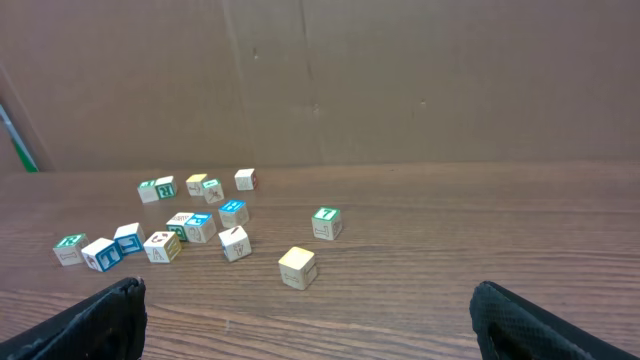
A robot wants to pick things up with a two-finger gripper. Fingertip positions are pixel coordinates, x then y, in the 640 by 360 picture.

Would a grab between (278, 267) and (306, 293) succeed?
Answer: Yes

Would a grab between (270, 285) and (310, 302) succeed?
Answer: No

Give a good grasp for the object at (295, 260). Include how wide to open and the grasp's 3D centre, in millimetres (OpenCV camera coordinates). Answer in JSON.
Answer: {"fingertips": [[280, 295], [315, 255]], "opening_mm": 70, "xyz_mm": [-20, 107, 364]}

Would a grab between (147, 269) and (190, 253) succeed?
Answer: No

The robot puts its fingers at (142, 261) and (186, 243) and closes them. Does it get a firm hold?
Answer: Yes

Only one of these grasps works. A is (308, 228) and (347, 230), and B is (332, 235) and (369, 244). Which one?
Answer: A

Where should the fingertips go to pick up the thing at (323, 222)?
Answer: [[311, 225], [345, 232]]

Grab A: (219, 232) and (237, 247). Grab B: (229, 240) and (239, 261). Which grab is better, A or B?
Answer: B

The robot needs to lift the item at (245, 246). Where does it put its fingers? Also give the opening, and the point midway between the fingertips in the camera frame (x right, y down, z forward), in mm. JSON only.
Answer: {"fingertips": [[216, 258], [255, 241]], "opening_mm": 54, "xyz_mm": [-105, 92, 420]}

